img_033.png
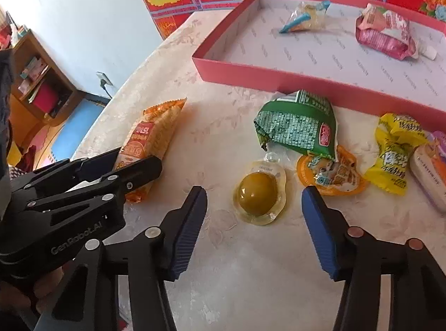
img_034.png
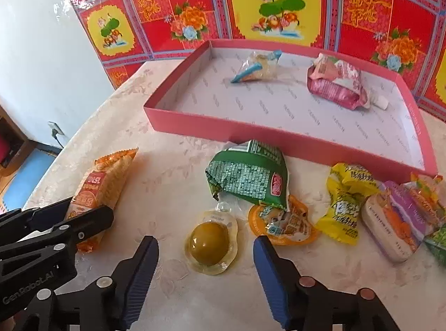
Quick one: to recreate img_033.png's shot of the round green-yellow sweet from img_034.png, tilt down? yes
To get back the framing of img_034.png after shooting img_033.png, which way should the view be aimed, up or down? up
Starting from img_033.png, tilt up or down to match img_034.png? up
